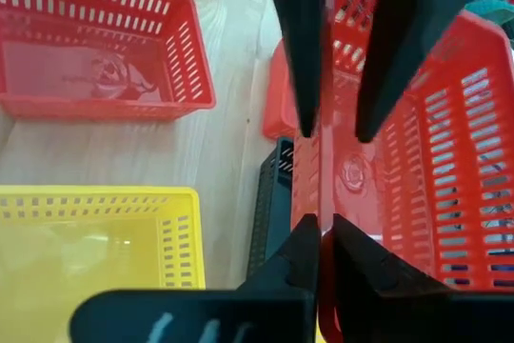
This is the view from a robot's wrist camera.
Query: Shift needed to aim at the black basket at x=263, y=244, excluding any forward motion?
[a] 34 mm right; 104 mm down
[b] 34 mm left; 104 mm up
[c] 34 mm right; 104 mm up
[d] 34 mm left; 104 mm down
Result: [d]
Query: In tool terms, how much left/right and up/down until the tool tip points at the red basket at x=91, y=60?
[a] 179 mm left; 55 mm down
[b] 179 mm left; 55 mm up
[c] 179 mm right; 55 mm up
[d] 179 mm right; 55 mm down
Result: [b]
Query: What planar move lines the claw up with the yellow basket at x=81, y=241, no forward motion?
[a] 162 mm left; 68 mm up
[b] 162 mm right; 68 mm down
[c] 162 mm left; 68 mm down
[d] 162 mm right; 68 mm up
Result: [c]
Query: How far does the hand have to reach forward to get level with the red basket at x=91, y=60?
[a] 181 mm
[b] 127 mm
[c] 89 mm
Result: [a]
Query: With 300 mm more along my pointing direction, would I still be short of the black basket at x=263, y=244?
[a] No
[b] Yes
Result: [a]
